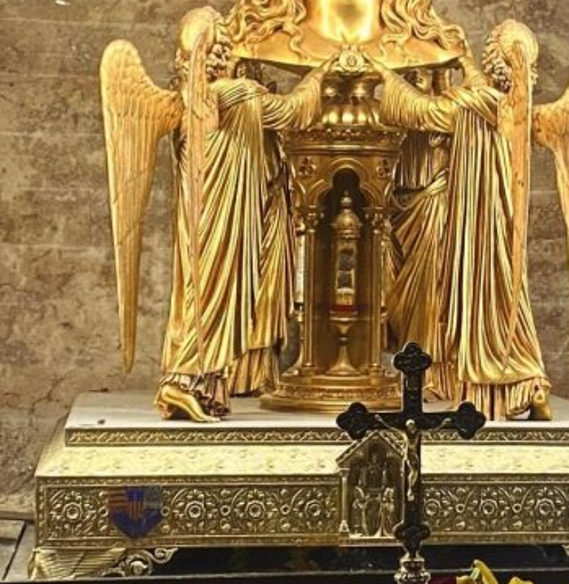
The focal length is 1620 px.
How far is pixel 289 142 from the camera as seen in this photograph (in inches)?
180

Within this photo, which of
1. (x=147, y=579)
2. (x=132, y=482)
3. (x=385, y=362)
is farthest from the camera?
(x=385, y=362)

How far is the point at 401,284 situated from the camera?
189 inches

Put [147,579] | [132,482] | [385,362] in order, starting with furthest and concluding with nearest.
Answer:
[385,362] > [132,482] > [147,579]

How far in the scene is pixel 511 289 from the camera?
14.8ft

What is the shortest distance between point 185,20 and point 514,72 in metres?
0.92

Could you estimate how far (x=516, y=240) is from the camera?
4500 millimetres

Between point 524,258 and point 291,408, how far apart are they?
78 cm

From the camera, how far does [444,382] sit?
471 centimetres

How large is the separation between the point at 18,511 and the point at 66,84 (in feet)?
4.74

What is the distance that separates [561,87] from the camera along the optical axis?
18.5 feet

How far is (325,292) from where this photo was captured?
465 cm

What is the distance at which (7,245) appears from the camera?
552 centimetres

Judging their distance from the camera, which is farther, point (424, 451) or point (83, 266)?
point (83, 266)

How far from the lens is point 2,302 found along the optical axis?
5.52 metres

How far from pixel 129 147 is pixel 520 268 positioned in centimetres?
114

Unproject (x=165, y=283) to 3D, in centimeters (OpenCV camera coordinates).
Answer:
(-41, -3, 561)

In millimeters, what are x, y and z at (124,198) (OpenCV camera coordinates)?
(-435, -256, 4418)

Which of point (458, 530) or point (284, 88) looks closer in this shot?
point (458, 530)

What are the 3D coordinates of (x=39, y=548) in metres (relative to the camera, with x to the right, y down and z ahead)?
(-0.60, 0.63, 4.00)

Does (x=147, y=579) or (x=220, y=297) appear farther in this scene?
(x=220, y=297)

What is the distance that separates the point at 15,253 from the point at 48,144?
39 cm

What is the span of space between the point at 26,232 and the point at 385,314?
4.60 ft
